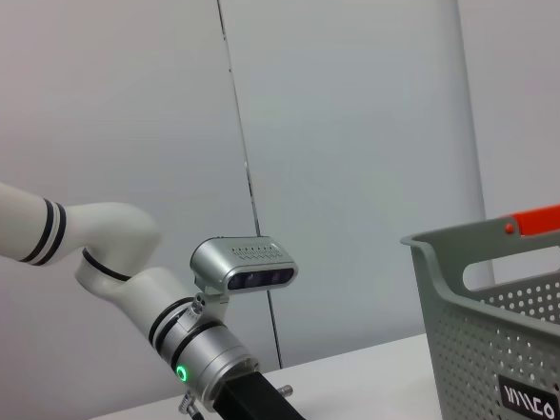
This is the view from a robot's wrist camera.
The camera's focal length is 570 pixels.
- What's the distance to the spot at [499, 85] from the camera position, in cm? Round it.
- roughly 81cm
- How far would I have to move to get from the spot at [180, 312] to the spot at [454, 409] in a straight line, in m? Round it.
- roughly 0.25m
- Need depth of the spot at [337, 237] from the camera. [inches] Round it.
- roughly 35in
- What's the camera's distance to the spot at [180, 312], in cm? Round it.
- roughly 53cm
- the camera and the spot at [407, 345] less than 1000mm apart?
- yes
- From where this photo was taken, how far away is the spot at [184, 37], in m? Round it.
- roughly 0.82m
